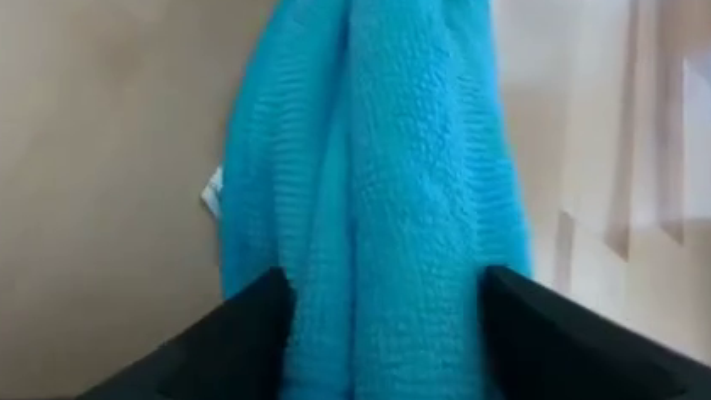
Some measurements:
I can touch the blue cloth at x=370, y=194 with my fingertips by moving 0.3 cm left, 2.3 cm up and 0.7 cm back.
